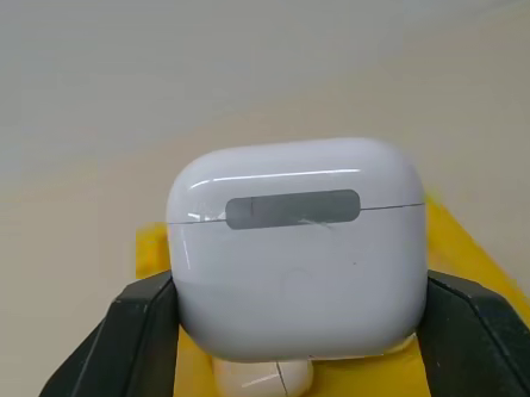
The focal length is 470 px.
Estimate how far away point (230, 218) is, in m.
0.085
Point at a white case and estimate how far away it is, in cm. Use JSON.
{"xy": [295, 248], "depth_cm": 8.5}
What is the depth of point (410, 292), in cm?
8.5
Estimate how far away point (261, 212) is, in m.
0.085
